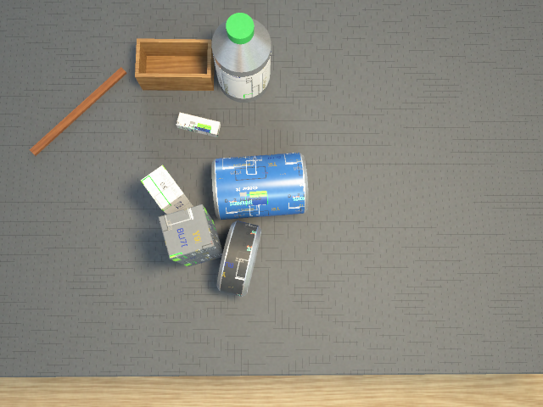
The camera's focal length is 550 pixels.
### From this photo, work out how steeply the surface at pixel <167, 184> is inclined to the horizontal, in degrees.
approx. 0 deg

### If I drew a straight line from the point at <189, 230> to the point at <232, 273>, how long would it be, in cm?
approx. 9 centimeters

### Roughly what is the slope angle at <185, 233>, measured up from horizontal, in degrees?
approx. 0 deg

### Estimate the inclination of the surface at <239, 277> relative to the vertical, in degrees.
approx. 57 deg

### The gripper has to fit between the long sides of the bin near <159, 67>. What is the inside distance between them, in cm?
approx. 4 centimeters

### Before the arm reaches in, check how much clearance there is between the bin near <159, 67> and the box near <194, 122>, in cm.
approx. 3 centimeters

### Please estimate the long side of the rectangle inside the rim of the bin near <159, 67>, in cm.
approx. 8 centimeters

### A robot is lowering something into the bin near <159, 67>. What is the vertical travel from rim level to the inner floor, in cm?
approx. 4 centimeters

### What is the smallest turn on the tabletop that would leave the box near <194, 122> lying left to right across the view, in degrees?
approx. 14 deg

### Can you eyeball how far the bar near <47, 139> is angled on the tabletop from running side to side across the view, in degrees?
approx. 45 deg

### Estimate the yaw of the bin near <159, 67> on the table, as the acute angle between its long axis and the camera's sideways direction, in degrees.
approx. 0 deg

